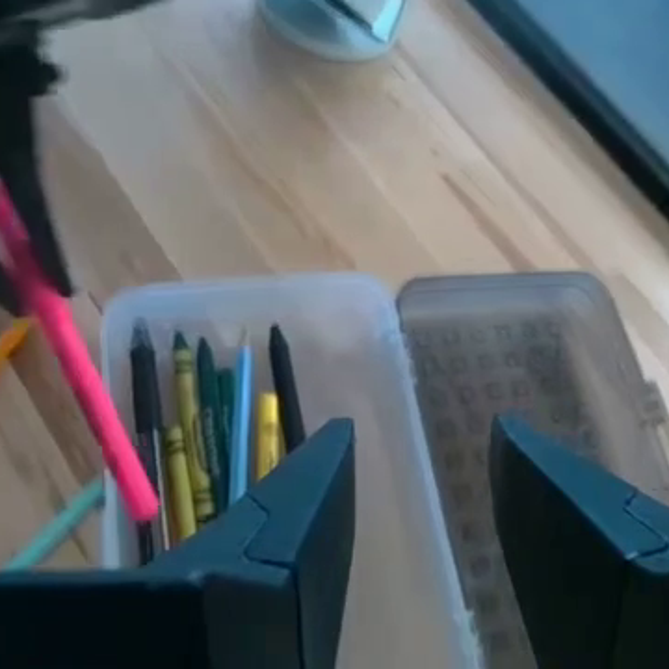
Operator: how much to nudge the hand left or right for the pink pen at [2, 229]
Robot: 13.3 cm left
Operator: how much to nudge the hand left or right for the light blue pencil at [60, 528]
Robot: 13.5 cm left
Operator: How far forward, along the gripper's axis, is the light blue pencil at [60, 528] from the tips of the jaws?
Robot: 10.8 cm
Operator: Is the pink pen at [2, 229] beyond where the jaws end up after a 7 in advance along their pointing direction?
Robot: No
